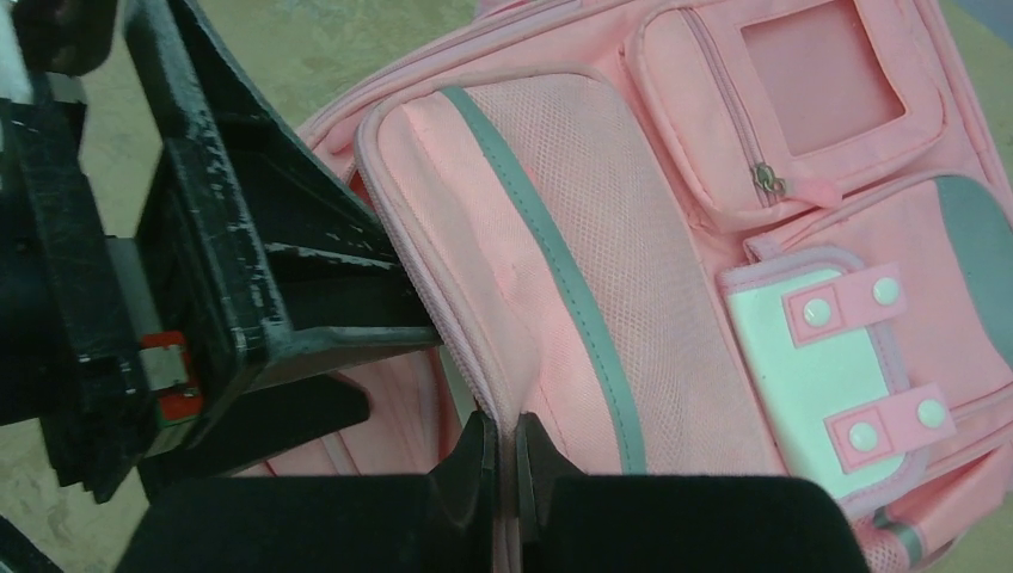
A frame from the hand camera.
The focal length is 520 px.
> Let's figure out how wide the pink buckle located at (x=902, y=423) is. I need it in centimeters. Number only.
2.3
